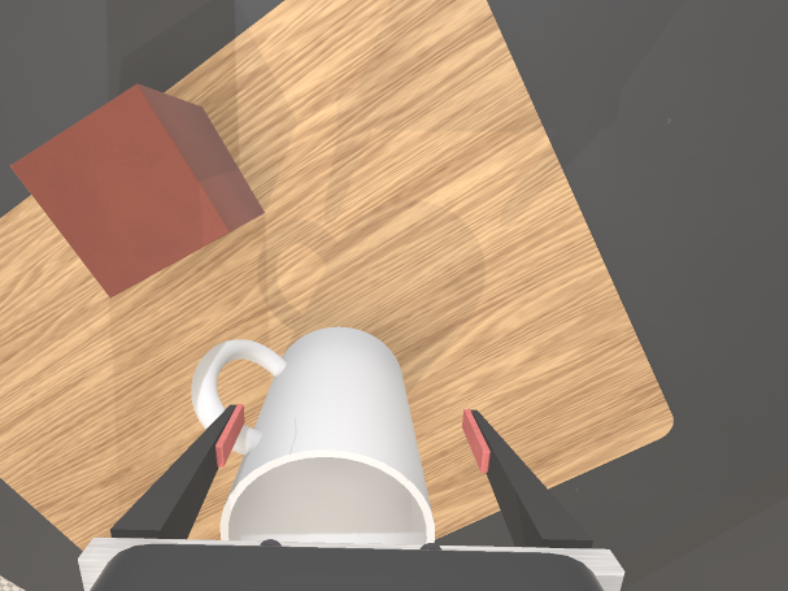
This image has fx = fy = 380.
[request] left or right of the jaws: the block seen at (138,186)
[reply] Left.
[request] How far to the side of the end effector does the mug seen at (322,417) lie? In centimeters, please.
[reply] 1.2 cm to the left.
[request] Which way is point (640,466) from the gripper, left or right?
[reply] Right.
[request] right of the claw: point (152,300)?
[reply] Nope.
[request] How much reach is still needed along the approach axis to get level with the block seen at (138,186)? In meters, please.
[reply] 0.022 m.
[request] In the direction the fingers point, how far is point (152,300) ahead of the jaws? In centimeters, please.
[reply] 8.4 cm.
